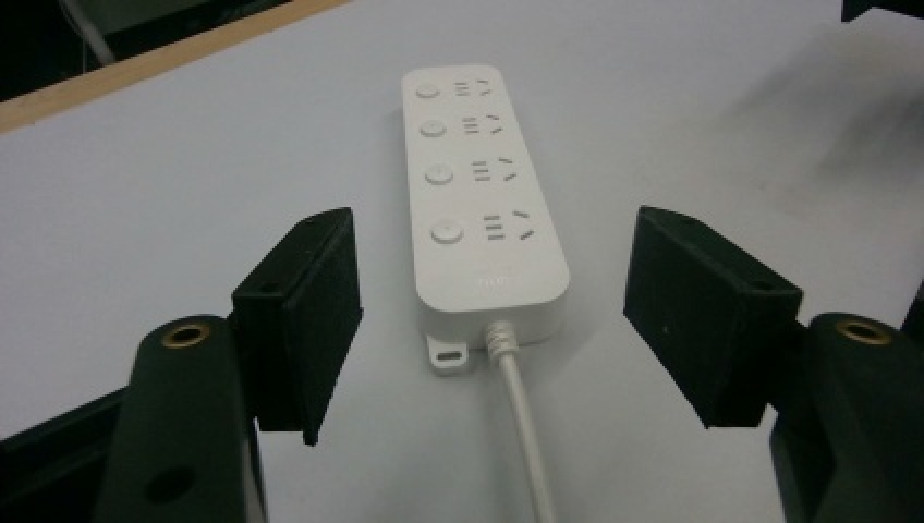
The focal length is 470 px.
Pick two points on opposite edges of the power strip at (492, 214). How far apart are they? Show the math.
Actual size ~ 6.5 cm
Endpoints: (413, 224), (545, 208)
Apparent size = sqrt((545 - 413)**2 + (224 - 208)**2) = 133 px
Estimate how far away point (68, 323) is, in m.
0.233
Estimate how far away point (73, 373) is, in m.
0.214
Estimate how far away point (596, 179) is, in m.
0.292
